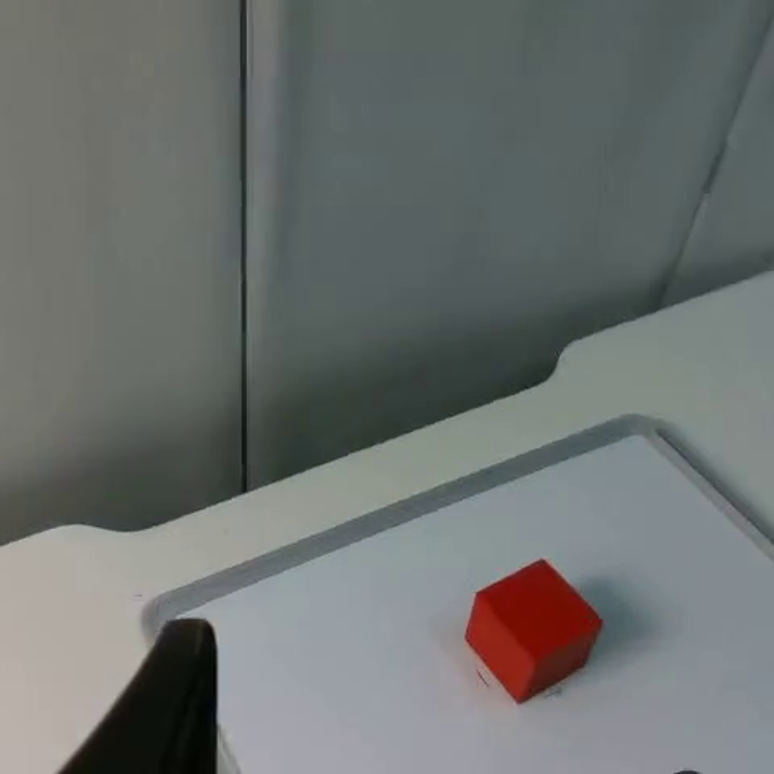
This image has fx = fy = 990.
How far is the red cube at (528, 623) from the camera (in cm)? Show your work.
Physical size: about 6.4 cm
Edges: (495, 582), (568, 673)
Size in pixels = sqrt((568 - 495)^2 + (673 - 582)^2) = 117 px
Depth = focal length * physical size / size in pixels = 990 * 6.4 / 117 = 54.2 cm
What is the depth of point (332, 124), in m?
0.578
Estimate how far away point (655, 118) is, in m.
0.707
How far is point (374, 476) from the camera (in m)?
0.692
